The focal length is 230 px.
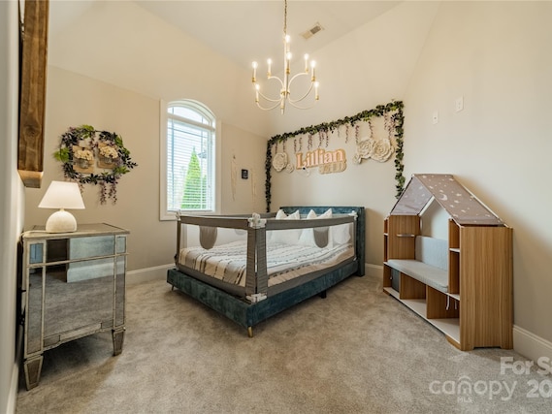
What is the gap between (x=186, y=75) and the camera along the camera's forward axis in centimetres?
355

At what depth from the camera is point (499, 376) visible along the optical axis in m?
1.38

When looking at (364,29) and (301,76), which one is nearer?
(364,29)

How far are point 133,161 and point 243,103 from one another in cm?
216

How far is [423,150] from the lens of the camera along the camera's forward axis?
2.73m

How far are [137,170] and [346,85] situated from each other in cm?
339

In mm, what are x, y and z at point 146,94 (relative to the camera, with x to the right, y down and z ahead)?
(-1865, -1637, 3432)

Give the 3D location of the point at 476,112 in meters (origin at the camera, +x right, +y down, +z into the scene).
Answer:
(1.84, -0.86, 1.95)

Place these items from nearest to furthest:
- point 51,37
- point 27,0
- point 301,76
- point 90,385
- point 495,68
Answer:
point 27,0, point 90,385, point 495,68, point 51,37, point 301,76

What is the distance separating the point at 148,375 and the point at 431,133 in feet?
11.4

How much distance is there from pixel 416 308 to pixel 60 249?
3.04 m

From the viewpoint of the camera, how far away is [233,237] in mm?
2418

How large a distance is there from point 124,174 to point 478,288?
4.13 meters

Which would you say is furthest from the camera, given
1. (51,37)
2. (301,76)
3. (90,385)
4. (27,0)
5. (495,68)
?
(301,76)

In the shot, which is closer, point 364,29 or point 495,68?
point 495,68

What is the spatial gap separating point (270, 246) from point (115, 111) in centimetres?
277

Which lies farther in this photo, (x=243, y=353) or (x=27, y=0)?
(x=243, y=353)

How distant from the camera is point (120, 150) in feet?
10.6

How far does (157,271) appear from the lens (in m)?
3.54

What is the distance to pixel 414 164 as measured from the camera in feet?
9.55

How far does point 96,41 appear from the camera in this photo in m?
2.79

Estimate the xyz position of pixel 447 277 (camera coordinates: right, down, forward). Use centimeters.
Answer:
(156, 64, 195)

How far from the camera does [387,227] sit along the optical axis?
2.81m
